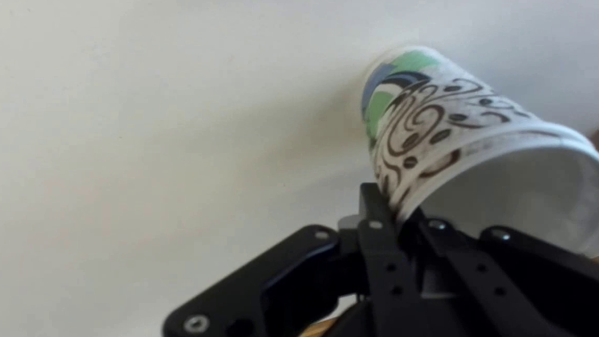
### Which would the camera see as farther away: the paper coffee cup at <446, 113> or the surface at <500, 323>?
paper coffee cup at <446, 113>

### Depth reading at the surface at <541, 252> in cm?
10.8

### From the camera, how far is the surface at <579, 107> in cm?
27.6

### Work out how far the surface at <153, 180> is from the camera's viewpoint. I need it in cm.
25.4

